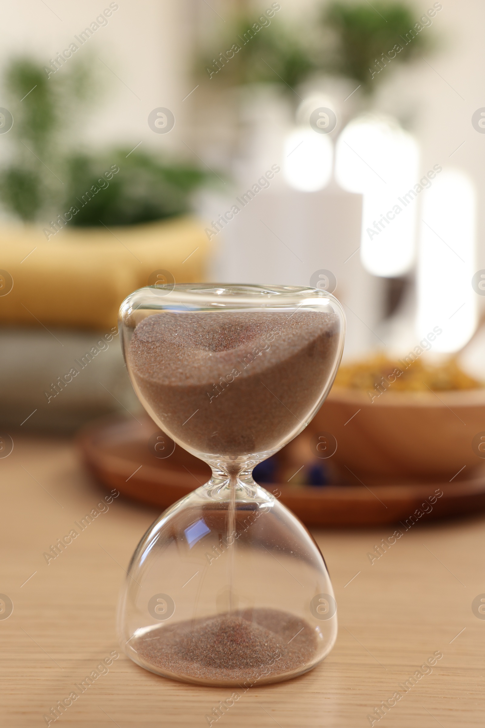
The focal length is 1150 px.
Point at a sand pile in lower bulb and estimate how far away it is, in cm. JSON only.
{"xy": [231, 646], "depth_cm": 30.6}
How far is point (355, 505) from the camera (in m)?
0.410
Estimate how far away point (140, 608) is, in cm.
31.7
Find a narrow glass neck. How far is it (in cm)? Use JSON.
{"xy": [231, 482], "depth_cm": 31.6}
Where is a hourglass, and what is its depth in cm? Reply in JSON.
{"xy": [229, 526], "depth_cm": 31.3}
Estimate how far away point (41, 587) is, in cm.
36.1
